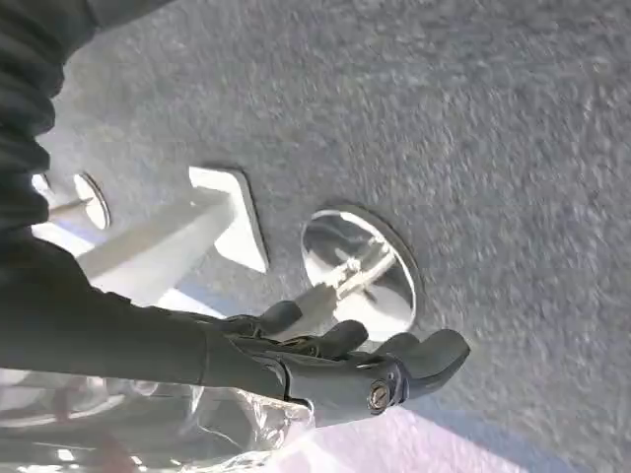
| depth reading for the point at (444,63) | 67.9 cm |
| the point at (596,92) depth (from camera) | 55.0 cm |
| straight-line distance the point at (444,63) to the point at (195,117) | 81.7 cm |
